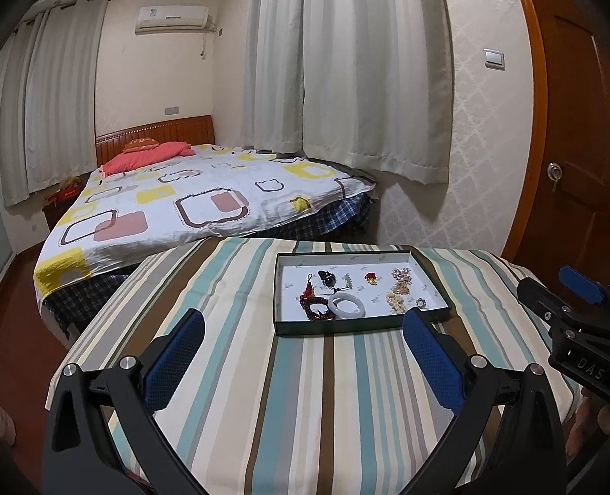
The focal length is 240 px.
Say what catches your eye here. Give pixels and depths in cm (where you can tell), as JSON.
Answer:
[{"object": "shallow dark-rimmed tray", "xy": [278, 288]}, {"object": "ring", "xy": [420, 303]}, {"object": "striped tablecloth", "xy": [234, 288], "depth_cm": 47.6}]

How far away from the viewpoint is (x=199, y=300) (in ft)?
1.44

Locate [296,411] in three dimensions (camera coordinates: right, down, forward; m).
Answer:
(-0.011, 0.214, 0.263)

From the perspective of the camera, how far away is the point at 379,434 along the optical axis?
0.745ft

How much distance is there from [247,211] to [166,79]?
2.36m

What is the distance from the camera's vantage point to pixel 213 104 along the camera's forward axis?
2.29 meters

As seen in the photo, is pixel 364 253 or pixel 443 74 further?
pixel 443 74

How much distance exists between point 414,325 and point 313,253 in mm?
457

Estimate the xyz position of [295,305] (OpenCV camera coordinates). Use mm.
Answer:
(-19, 109, 443)

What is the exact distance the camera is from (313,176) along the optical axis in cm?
112.2

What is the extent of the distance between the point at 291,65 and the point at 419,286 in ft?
4.56

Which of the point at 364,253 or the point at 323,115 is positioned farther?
the point at 323,115

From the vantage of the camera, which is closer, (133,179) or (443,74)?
(443,74)

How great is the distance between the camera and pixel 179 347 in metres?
0.08

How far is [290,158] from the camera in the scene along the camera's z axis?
1457 millimetres

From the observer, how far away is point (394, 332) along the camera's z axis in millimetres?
384

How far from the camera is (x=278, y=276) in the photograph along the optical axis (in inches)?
20.25

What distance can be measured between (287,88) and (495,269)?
1393mm
